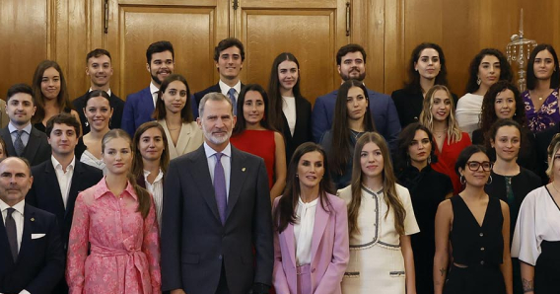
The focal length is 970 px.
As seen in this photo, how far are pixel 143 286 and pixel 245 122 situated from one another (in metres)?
1.39

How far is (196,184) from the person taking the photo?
14.7ft

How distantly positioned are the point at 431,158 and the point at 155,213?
170 cm

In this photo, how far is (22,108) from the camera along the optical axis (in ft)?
17.3

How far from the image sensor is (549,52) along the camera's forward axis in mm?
6373

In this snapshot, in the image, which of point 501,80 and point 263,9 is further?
point 263,9

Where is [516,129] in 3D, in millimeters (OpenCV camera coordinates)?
(1221, -87, 5107)

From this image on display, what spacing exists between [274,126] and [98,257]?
5.63 ft

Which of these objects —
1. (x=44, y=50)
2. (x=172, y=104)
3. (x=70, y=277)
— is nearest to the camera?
(x=70, y=277)

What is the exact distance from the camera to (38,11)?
7.26m

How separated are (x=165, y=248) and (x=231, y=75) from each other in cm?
185

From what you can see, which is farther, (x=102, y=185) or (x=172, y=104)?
(x=172, y=104)

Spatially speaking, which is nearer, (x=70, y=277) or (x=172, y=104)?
(x=70, y=277)

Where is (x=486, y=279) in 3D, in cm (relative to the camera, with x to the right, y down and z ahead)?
(98, 63, 463)

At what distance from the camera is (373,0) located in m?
7.68

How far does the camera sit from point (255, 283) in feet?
14.6

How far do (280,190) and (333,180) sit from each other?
30cm

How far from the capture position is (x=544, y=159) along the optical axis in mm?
5799

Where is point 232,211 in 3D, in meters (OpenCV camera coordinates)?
(-0.22, 0.30, 4.45)

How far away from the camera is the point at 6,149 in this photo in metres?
4.95

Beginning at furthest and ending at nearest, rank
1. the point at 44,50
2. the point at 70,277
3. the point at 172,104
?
the point at 44,50 → the point at 172,104 → the point at 70,277

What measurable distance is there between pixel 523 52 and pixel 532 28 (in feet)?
0.84

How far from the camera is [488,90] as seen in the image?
6013mm
